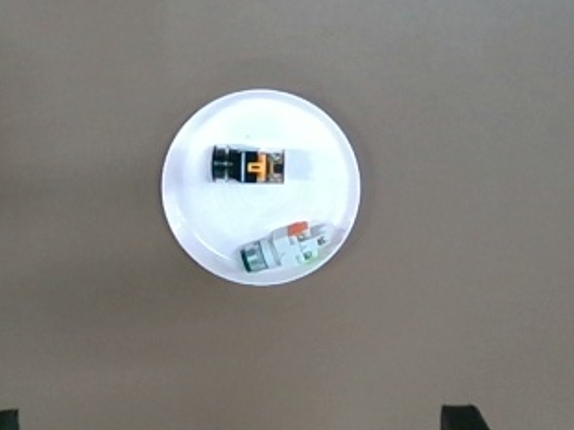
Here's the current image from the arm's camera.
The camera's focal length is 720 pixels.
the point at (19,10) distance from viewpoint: 0.649 metres
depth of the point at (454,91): 0.664 metres
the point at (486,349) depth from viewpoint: 0.717 metres
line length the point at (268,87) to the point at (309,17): 0.075 metres
